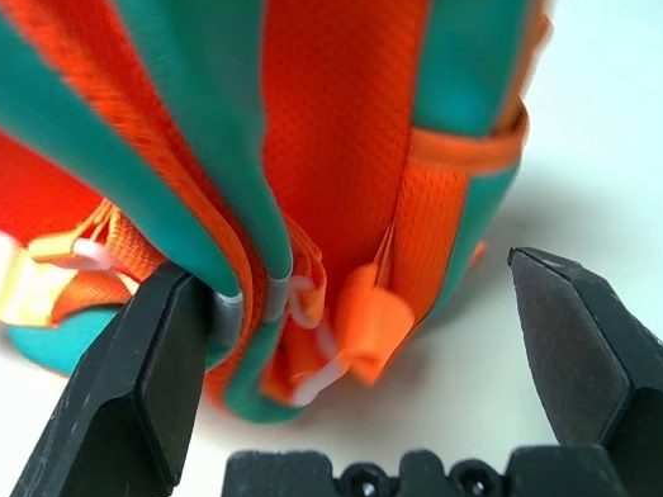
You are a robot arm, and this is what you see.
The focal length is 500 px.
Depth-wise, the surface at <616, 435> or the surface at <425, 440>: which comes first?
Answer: the surface at <616, 435>
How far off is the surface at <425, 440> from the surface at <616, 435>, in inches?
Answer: 5 inches
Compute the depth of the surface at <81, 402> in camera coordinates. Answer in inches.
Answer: 3 inches
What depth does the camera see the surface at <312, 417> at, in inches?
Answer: 8 inches
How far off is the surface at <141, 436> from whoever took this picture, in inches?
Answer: 3 inches
